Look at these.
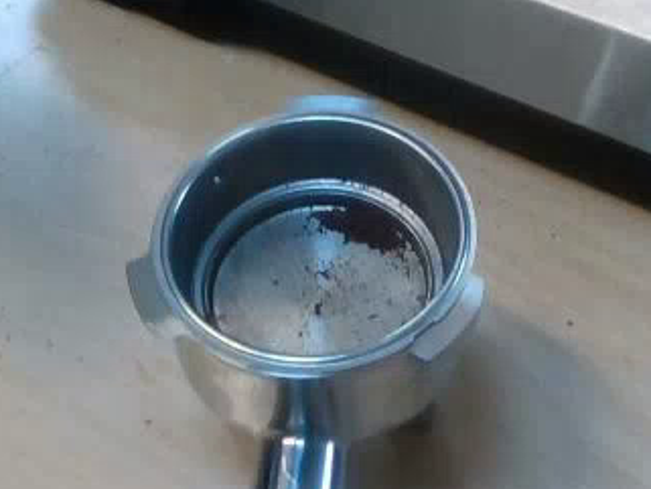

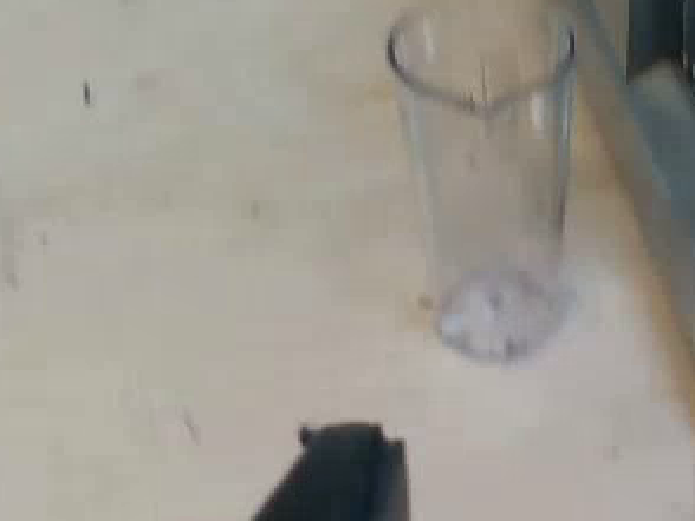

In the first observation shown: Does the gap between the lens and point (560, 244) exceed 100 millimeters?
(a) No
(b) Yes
(b) Yes
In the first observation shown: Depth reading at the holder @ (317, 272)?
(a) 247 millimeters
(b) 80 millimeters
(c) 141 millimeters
(a) 247 millimeters
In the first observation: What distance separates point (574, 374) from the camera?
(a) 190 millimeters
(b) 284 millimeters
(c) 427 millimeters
(b) 284 millimeters
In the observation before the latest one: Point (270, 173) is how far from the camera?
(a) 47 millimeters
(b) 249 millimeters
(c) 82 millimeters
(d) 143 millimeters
(b) 249 millimeters
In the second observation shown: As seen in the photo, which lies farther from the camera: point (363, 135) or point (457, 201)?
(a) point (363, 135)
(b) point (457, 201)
(a) point (363, 135)
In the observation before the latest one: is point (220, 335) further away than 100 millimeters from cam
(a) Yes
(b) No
(a) Yes
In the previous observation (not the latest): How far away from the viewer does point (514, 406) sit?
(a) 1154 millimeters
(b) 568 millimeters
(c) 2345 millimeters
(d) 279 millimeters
(d) 279 millimeters
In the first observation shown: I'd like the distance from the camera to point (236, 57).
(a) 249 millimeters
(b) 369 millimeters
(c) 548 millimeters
(b) 369 millimeters
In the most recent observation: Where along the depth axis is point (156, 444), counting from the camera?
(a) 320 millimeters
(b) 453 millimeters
(b) 453 millimeters
